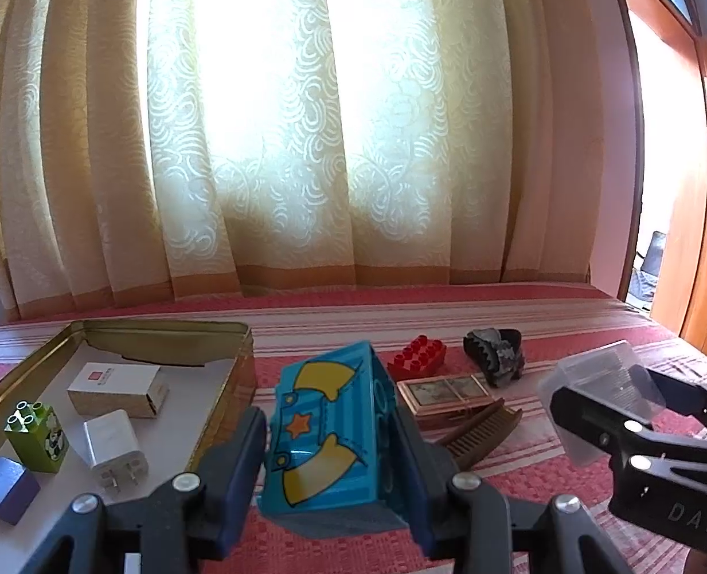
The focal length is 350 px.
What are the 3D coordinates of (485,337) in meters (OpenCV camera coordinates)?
(0.129, 0.046, 0.323)

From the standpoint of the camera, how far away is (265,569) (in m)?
0.127

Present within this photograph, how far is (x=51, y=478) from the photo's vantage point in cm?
14.0

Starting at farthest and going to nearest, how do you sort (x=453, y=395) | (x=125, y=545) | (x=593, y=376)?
(x=453, y=395) → (x=593, y=376) → (x=125, y=545)

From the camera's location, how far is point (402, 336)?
38.1 centimetres

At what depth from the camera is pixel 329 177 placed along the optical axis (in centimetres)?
42.7

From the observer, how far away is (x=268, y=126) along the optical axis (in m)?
0.402

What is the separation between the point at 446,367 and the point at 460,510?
0.266 meters

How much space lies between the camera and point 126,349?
11.09 inches

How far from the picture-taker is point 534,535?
59mm

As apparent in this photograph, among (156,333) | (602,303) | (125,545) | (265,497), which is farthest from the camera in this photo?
(602,303)

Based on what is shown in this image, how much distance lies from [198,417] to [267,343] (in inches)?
5.29

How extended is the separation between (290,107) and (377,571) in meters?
0.449

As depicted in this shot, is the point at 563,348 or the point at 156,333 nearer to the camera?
the point at 156,333

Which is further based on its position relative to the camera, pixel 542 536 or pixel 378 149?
pixel 378 149

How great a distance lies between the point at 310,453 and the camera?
0.096 m

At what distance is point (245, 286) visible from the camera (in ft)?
1.604

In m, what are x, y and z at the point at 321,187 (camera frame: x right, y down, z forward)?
(-0.038, -0.126, 0.430)

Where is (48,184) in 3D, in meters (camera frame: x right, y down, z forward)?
(-0.390, -0.151, 0.314)

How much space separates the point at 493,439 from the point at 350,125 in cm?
40.2

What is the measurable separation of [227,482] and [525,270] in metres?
0.612

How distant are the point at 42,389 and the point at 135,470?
0.493 feet

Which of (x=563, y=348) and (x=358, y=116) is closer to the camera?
(x=563, y=348)
